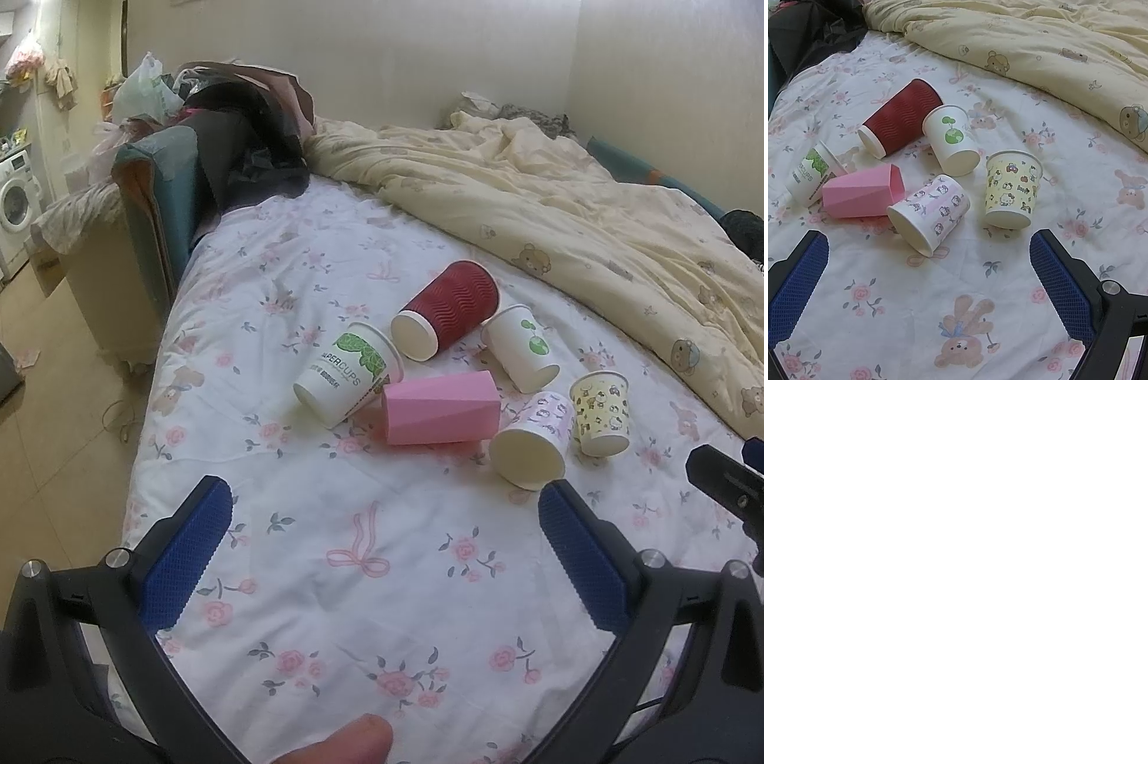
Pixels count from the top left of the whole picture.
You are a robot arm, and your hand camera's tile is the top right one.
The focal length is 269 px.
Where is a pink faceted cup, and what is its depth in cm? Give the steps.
Pixel: (862, 193)
Edges: (856, 171), (869, 217)
Size in the image = sqrt((869 - 856)^2 + (217 - 171)^2) = 48 px
Real size: about 5.8 cm
Distance = focal length * real size / size in the image = 269 * 5.8 / 48 = 32.5 cm
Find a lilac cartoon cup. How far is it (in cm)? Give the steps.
Pixel: (928, 214)
Edges: (918, 191), (946, 236)
Size in the image = sqrt((946 - 918)^2 + (236 - 191)^2) = 53 px
Real size: about 5.5 cm
Distance = focal length * real size / size in the image = 269 * 5.5 / 53 = 27.9 cm
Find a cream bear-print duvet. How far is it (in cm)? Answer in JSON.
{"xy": [1114, 43], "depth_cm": 43.3}
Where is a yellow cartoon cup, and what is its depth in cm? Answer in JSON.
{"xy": [1012, 190], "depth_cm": 26.8}
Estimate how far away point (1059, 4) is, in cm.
65.9
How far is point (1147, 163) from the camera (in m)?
0.287
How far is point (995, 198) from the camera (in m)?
0.273
